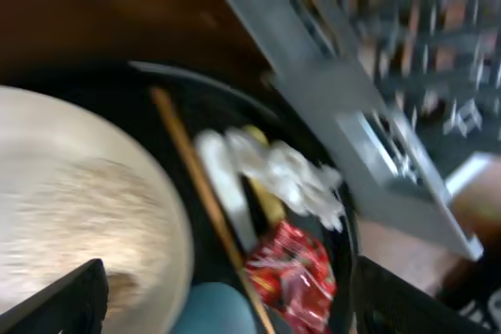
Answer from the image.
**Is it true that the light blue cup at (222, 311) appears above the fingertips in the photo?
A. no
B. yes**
A

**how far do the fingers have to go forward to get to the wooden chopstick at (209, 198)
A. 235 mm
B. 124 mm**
B

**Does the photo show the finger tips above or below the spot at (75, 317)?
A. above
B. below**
A

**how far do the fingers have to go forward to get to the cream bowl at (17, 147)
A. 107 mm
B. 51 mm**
A

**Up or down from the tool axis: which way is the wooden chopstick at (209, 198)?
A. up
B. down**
B

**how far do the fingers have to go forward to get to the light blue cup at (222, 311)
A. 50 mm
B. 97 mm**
B

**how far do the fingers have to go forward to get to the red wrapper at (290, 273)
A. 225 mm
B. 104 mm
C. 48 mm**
B

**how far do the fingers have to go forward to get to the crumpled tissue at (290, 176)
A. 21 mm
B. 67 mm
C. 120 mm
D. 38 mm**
C

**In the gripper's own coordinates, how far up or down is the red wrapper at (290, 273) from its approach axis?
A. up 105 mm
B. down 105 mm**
B

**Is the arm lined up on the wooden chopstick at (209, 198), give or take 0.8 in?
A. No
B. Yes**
A

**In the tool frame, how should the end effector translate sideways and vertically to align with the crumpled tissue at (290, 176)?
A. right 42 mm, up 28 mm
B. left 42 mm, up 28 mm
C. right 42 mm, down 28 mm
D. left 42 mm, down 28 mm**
C

